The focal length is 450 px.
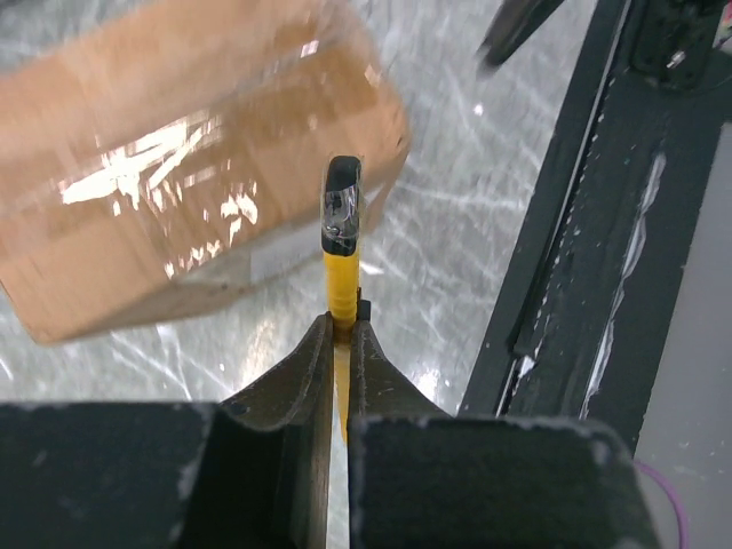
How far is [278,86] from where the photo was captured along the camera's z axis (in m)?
0.173

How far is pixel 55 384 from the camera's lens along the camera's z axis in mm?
372

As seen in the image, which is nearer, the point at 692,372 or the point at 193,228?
the point at 193,228

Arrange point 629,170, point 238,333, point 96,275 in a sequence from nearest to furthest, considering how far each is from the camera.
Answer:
point 96,275 < point 238,333 < point 629,170

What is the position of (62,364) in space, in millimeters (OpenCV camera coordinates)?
(-255, 73, 374)

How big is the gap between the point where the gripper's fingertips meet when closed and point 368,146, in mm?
75

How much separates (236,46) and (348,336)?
126 millimetres

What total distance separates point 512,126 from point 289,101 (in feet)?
0.981

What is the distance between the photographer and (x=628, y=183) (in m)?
0.409

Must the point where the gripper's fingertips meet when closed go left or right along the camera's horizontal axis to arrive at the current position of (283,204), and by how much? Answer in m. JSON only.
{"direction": "left", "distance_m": 0.026}

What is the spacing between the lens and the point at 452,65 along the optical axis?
413 mm

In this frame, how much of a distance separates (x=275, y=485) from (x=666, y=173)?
0.476m

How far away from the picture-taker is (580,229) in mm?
405

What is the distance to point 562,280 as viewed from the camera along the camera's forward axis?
401mm

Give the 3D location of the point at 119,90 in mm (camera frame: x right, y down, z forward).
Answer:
(-95, -72, 171)

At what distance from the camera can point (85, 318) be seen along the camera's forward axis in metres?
0.169

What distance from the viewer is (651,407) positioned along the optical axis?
1.284 ft

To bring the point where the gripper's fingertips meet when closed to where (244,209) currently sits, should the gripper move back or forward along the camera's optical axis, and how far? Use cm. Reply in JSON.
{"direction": "forward", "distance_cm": 2.5}

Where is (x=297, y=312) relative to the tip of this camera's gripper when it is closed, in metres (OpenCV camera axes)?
(-0.052, 0.013, 0.238)

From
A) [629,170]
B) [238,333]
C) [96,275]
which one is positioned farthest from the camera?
[629,170]

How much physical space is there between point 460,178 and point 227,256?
0.277 m

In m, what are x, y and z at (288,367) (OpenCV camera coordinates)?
(-0.017, 0.020, 0.100)

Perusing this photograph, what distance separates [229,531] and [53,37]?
1.658ft

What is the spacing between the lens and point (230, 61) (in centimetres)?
17.3

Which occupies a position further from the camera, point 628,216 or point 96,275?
point 628,216

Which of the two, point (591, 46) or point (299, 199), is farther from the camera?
point (591, 46)

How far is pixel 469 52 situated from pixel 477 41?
0.043 ft
